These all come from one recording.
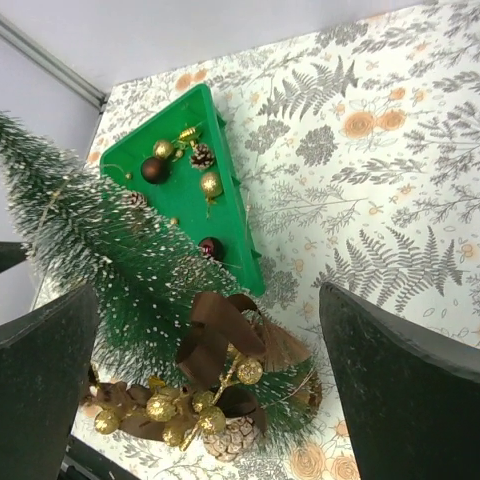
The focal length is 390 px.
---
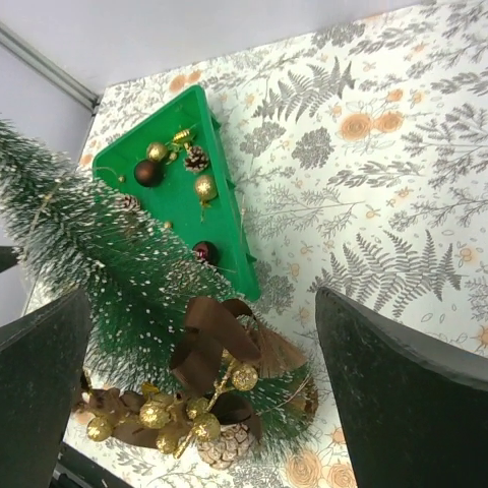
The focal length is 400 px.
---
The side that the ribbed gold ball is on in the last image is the left.
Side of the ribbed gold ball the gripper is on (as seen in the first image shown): right
